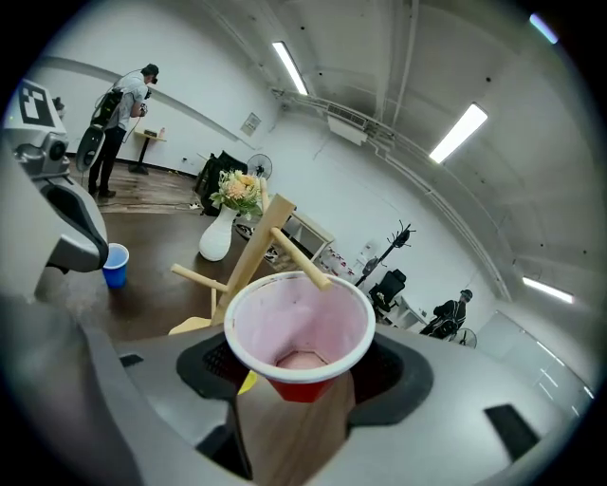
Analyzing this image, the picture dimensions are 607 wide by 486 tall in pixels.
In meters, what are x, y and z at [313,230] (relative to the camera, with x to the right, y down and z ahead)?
(0.182, -0.323, 2.455)

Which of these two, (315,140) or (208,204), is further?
(315,140)

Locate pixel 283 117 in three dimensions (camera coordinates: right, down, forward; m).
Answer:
(-0.573, -3.811, 3.273)

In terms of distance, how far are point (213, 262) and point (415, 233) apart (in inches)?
138.58

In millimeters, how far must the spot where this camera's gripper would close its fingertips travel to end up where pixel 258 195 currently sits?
356

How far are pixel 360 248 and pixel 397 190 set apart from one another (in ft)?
5.04

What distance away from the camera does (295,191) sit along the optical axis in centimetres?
339.6

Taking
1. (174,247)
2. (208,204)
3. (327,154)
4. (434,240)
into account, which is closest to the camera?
(174,247)

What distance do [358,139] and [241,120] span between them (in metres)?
2.78

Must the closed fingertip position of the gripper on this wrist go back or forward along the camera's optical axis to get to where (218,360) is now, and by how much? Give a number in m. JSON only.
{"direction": "back", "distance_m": 0.050}

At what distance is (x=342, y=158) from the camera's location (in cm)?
297.5

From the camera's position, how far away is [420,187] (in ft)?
7.26

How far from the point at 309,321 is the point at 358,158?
3.73m

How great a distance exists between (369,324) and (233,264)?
53.6 centimetres

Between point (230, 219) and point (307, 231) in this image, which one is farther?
point (307, 231)

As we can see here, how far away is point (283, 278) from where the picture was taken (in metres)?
0.09

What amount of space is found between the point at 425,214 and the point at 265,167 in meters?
3.99

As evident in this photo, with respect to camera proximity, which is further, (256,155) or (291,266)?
(256,155)

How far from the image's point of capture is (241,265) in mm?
139

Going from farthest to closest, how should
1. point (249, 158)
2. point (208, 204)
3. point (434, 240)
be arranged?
point (249, 158) > point (434, 240) > point (208, 204)

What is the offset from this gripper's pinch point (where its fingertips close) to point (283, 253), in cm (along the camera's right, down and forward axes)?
(-37.3, 4.3, 261.9)

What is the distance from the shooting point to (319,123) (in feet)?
9.91

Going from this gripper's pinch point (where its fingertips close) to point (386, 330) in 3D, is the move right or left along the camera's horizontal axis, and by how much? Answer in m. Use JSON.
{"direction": "right", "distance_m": 0.050}

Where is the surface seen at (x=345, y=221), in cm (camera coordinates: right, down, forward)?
(95.5, -60.9, 310.1)

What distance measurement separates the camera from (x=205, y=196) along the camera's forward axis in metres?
1.46

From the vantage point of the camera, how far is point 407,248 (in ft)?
8.88

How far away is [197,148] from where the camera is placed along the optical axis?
8.010 feet
